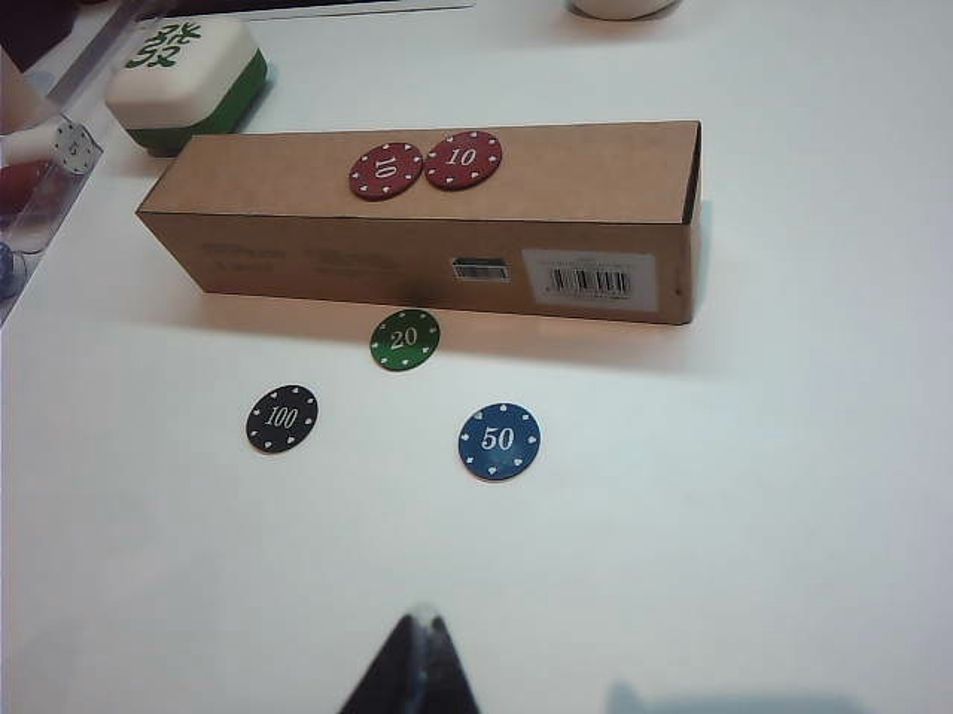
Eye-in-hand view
1. Would a 59 centimetres advance of the TCP along its approach vector fall short of the rectangular box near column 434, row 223?
No.
2. If we only count the gripper's forward direction, how far is the green chip from the fingertips? A rough figure will do. Don't use digits.
Twenty-five centimetres.
3. For the green chip, what's the left/right correction for the gripper? A rough figure will do. Don't use digits.
Four centimetres to the left.
4. Is the gripper's aim off the rectangular box by no more than 2 centimetres?
No.
